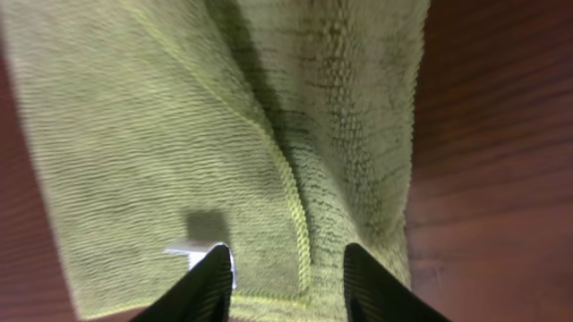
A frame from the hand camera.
Q: Find the distance between the spot at pixel (333,291) and the camera. (in inches)
A: 5.1 inches
Q: how far away is the spot at pixel (500,56) from the camera in this shot
(in inches)
A: 3.8 inches
Q: The spot at pixel (525,91): less than 7 inches from camera?
A: yes
Q: Compare the depth of the spot at pixel (26,292) and the spot at pixel (213,190). Which is farther?
A: the spot at pixel (26,292)
Q: For this image, determine the depth of the spot at pixel (54,93). (in inches)
A: 5.1 inches
Q: Give me the depth of the spot at pixel (380,305). (in inches)
A: 2.4 inches
